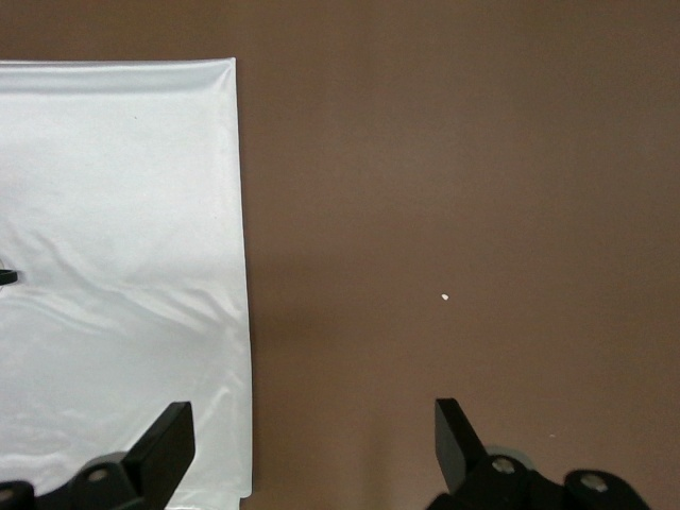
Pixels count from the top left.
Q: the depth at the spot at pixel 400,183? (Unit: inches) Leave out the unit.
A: 24.0
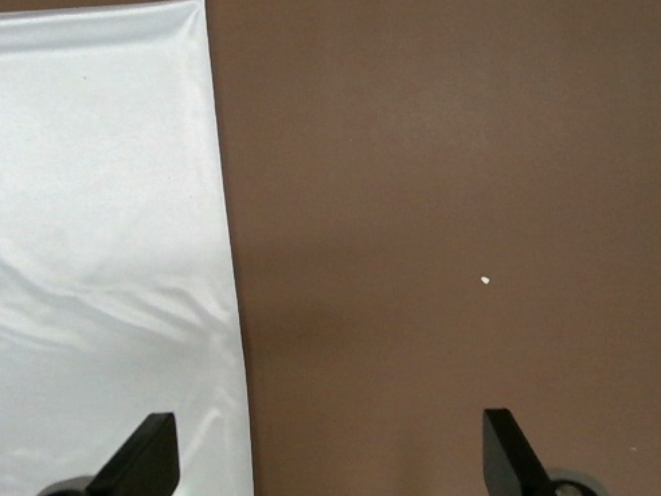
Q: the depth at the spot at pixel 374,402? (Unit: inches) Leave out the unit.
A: 25.7
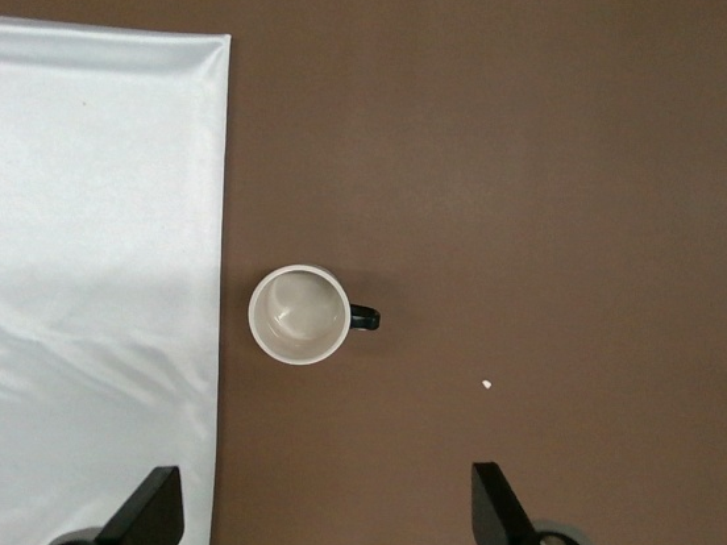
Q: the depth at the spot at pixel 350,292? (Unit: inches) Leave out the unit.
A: 22.1
